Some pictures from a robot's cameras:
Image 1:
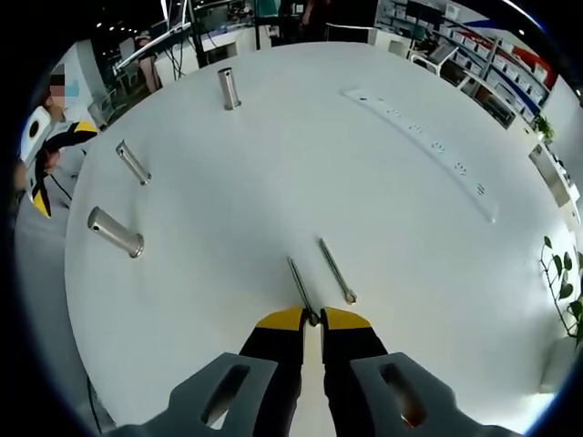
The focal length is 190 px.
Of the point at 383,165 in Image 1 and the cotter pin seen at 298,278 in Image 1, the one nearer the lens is the cotter pin seen at 298,278 in Image 1.
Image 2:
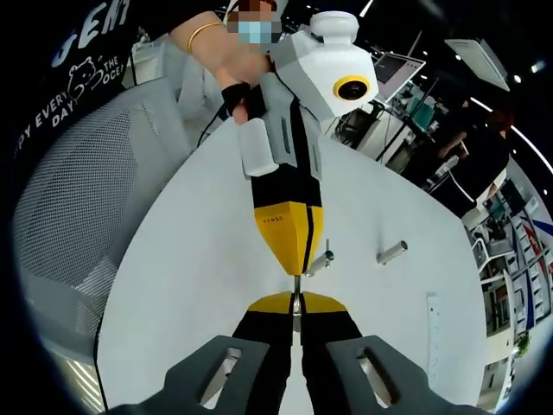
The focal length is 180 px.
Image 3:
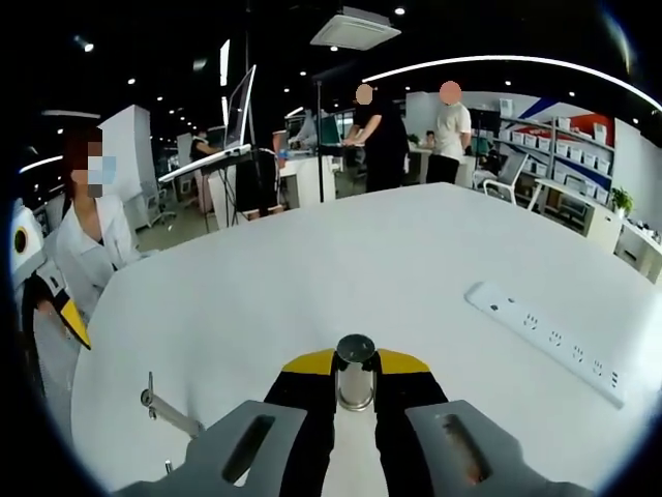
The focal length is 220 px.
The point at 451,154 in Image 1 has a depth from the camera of 20.5 cm.
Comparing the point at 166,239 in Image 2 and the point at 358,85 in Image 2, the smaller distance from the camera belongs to the point at 358,85 in Image 2.
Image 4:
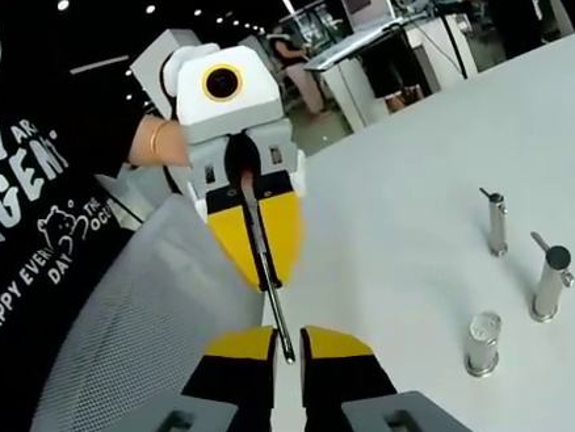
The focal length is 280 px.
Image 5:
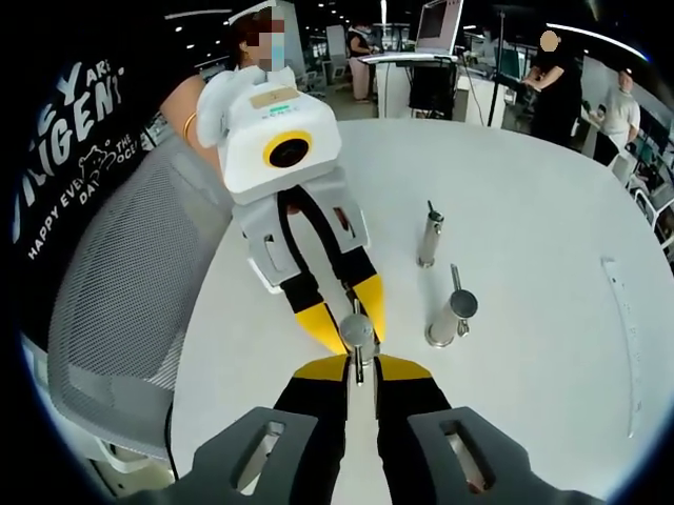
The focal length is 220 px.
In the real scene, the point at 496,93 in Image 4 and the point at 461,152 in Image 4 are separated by 21.0 cm, point to point.
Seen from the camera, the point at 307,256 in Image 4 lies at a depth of 34.2 cm.
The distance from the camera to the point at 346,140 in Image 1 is 19.9 cm.
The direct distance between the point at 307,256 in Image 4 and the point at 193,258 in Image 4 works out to 14.6 cm.
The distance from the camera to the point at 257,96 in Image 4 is 18.2 cm.
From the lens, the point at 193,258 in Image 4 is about 34.3 cm away.
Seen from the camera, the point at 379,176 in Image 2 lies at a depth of 50.3 cm.
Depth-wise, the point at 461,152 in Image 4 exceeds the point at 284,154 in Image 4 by 15.1 cm.
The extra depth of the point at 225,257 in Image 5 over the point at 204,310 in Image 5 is 4.4 cm.
